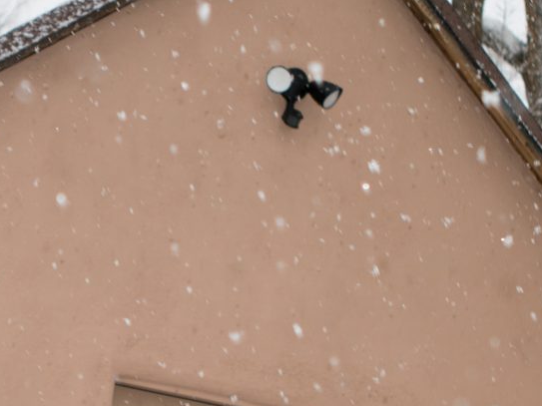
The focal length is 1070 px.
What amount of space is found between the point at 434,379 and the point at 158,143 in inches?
83.9

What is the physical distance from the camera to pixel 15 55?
5.35m

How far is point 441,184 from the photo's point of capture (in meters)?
6.64

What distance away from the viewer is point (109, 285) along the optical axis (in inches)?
224

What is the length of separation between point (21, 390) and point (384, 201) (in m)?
2.41

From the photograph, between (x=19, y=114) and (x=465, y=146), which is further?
(x=465, y=146)

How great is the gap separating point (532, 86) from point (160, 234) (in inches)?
281

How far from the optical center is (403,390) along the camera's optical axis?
6.31m

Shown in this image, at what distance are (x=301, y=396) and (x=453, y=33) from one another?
7.77 ft

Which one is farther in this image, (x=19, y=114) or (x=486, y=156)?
(x=486, y=156)

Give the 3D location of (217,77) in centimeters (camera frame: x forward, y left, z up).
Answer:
(611, 31, 72)

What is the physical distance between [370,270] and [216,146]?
1.18 metres

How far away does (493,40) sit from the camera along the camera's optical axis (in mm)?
13330

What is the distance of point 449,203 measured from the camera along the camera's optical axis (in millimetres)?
6638

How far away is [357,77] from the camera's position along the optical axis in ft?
21.2

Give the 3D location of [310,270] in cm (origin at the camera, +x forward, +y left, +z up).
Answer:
(619, -23, -39)

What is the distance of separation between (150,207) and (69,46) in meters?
0.99

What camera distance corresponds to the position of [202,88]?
6062 millimetres

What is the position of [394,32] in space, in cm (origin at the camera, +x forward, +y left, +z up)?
(667, -76, 105)

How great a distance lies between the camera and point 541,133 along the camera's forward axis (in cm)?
669
